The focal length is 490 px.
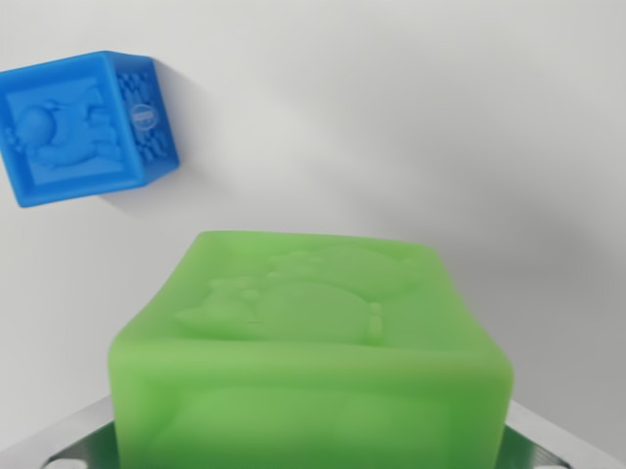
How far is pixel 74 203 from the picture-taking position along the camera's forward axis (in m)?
0.26

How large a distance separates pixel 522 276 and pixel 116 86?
0.22 meters

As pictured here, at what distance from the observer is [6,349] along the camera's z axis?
0.923 feet

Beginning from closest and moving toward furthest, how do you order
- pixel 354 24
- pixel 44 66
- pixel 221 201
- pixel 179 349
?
pixel 179 349 → pixel 44 66 → pixel 354 24 → pixel 221 201

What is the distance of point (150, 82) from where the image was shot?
0.761 feet

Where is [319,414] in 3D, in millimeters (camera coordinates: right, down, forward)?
(0, 26, 72)

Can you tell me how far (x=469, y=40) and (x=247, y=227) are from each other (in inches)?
5.61

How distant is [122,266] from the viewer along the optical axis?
268mm

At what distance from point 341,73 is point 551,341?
18.7 centimetres

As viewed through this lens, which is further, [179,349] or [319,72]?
[319,72]

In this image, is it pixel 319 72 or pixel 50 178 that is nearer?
pixel 50 178

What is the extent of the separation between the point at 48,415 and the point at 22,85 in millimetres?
197

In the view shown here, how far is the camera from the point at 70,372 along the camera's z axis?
0.937 feet

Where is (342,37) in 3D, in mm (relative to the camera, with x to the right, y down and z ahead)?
(11, -94, 236)

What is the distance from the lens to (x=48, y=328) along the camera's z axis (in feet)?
0.91

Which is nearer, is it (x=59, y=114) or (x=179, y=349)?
(x=179, y=349)

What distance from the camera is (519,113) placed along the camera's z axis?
0.807 ft

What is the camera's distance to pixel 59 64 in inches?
7.60

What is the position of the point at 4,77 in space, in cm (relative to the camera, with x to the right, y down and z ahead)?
(-12.3, -6.2, 19.4)

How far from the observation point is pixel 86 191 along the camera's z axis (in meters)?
0.21

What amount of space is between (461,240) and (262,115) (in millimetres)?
122

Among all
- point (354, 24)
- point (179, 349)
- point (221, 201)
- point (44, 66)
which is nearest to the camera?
point (179, 349)

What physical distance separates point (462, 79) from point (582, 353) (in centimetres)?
16.8
